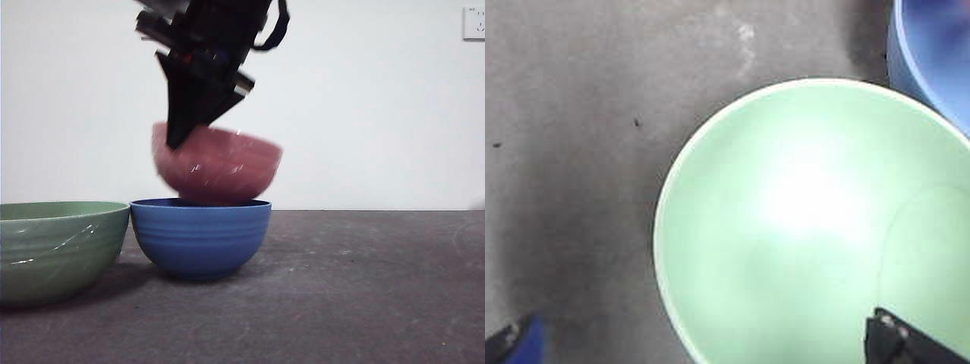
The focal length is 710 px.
[request] Distance of the green bowl at (836, 252) from the lens?
Options: 21.6 cm | 36.0 cm
[reply] 36.0 cm
[request] What is the distance between the green bowl at (836, 252) and the point at (743, 265), measured point to point?
Options: 4.8 cm | 7.1 cm
[reply] 4.8 cm
[request] please estimate depth for the point at (723, 96)
Options: 24.5 cm | 40.3 cm
[reply] 40.3 cm
[request] Which one is closer up, the point at (872, 344) or the point at (657, 132)?
Options: the point at (872, 344) | the point at (657, 132)
[reply] the point at (872, 344)
